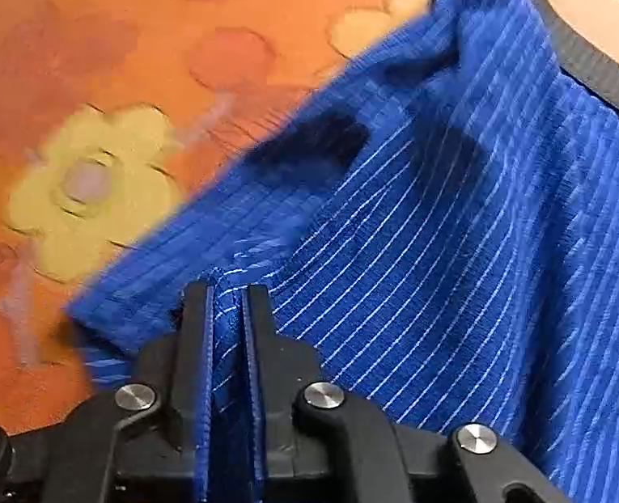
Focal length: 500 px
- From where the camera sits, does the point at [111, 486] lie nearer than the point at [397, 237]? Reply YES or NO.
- YES
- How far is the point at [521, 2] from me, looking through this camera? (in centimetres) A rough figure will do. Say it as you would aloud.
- fourteen centimetres
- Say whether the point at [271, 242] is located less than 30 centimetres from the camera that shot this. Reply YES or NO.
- YES
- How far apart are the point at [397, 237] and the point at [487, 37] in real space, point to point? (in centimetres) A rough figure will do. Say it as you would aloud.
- seven centimetres
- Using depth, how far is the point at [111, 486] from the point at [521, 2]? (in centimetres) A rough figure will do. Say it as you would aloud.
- seventeen centimetres
